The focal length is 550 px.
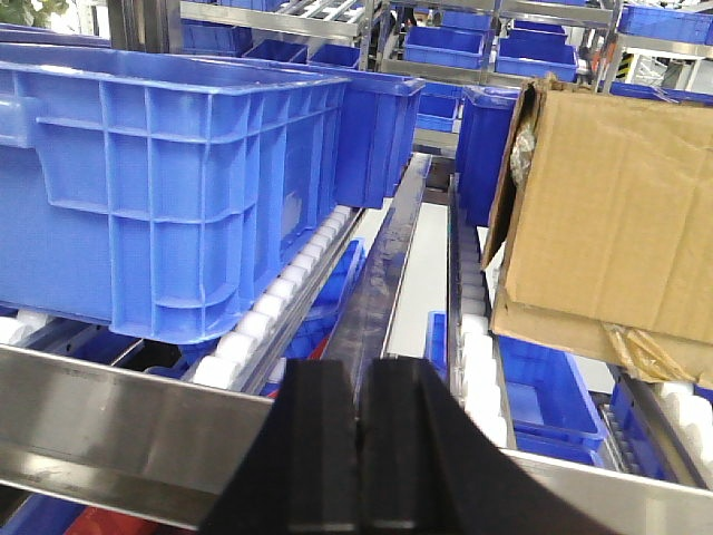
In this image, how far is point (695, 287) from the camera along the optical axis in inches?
15.76

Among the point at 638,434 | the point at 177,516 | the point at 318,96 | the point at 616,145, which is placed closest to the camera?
the point at 177,516

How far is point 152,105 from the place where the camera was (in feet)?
1.030

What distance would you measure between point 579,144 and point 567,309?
0.124 metres

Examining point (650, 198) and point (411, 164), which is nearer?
point (650, 198)

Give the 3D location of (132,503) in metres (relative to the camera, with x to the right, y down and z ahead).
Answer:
(-0.129, 0.145, 0.317)

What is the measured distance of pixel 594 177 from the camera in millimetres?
399

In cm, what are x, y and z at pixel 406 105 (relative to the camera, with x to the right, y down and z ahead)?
(6.2, -19.1, 75.1)

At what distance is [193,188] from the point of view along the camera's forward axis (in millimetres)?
338

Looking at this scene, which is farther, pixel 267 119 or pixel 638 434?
pixel 638 434

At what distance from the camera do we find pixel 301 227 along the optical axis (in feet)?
1.964

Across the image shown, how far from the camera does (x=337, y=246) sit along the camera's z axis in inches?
26.63

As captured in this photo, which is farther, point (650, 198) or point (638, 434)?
point (638, 434)

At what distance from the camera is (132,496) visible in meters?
0.317

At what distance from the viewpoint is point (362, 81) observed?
712mm

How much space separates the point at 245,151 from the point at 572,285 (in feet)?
0.849

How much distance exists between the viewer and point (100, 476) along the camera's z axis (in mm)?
320

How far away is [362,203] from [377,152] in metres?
0.077

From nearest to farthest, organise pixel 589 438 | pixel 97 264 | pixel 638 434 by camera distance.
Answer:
1. pixel 97 264
2. pixel 638 434
3. pixel 589 438

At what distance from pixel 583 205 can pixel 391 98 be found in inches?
14.71

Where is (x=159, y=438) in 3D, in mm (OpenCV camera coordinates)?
(-110, 105, 307)

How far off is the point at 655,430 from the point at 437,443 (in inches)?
15.65

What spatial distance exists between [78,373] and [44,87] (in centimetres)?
16.5
